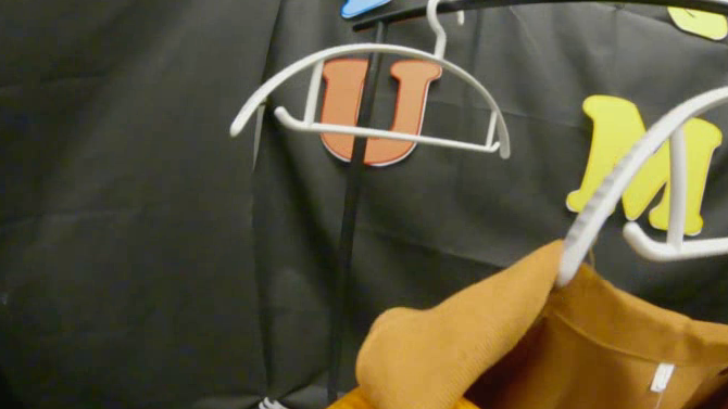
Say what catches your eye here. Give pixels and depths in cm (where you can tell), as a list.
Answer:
- black cloth wall (123,209): 66.3 cm
- brown garment (600,371)

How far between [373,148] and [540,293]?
2.225 ft

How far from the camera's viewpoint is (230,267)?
2.866 feet

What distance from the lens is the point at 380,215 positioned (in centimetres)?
79.4

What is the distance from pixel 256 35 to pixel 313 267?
71.5 cm

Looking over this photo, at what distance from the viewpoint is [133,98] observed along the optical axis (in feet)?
2.051

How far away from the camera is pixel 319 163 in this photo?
826 mm

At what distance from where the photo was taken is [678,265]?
51.6 cm

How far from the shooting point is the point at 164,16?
60.0 centimetres

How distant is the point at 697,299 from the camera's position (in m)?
0.495

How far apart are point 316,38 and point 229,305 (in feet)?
2.732

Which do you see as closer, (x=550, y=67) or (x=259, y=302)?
(x=550, y=67)

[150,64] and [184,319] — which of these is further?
[184,319]

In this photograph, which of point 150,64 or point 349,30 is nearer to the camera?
point 150,64

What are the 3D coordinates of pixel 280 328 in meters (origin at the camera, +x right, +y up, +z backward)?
(-0.240, -0.385, -0.892)

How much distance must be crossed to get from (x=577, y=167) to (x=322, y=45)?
69.0 cm

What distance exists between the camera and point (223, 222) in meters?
0.847

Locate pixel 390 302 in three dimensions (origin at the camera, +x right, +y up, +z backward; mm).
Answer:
(63, -275, -828)
